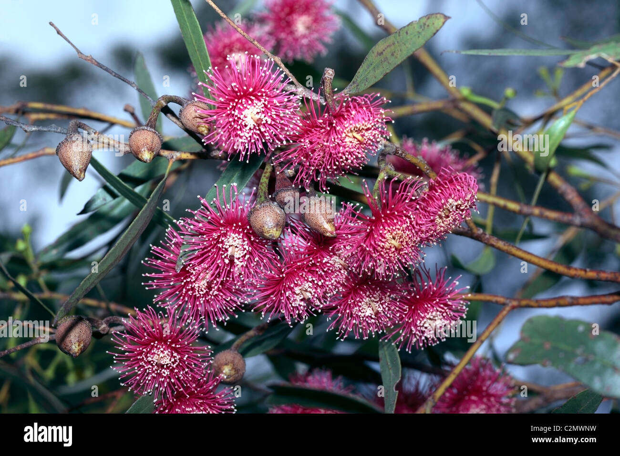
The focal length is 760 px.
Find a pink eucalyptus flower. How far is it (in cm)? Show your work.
Position in the image: (336, 139)
Endpoints: (285, 168), (386, 101)
Size in the image = sqrt((386 - 285)^2 + (168 - 101)^2) = 121 px
True size: about 4.0 cm
Distance from the camera = focal length * true size / size in the image = 760 * 4.0 / 121 = 25.1 cm
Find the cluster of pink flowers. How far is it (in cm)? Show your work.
Position in the image: (321, 264)
Endpoints: (148, 274), (470, 214)
Size in the image = sqrt((470 - 148)^2 + (274 - 214)^2) = 328 px
True size: about 11.6 cm
Distance from the camera = focal length * true size / size in the image = 760 * 11.6 / 328 = 26.9 cm
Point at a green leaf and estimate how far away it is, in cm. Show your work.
Position in the image: (115, 251)
Endpoints: (55, 324), (167, 173)
Size in the image = sqrt((167 - 55)^2 + (324 - 173)^2) = 188 px
True size: about 6.1 cm
Distance from the camera = focal length * true size / size in the image = 760 * 6.1 / 188 = 24.7 cm
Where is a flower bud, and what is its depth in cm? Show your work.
Position in the image: (75, 154)
Endpoints: (71, 133), (79, 180)
Size in the image = sqrt((79 - 71)^2 + (180 - 133)^2) = 48 px
True size: about 1.5 cm
Distance from the camera = focal length * true size / size in the image = 760 * 1.5 / 48 = 23.8 cm
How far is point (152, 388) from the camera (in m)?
0.268
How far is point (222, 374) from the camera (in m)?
0.277
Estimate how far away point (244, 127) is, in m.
0.247
